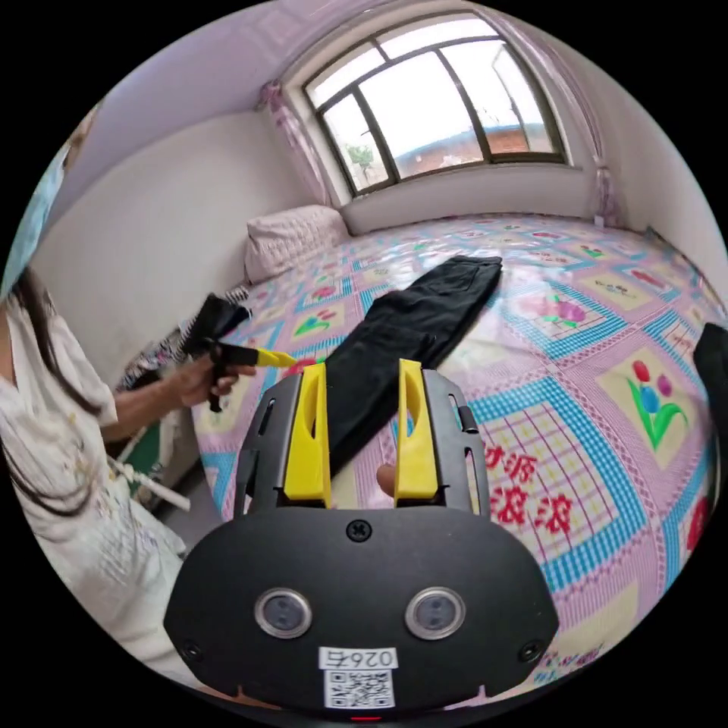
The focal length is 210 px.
Would point [278, 230] be farther from the viewpoint than point [472, 351]? -> yes
Point [278, 230] is how far from point [203, 431] in cm? Number only. -> 187
Order point [283, 202] and point [203, 431] by distance to the camera: which is closest? -> point [203, 431]
Distance from camera: which is greater, point [366, 182] or point [455, 252]? -> point [366, 182]
Compute the depth of point [380, 205] in camera coordinates. [cm] Number only. -> 162
If you measured straight from point [283, 202] to point [380, 205] with a ruler, what would you get in cm? Number only. -> 119
What distance separates point [455, 252] from point [472, 351] in cm? Number only. -> 61
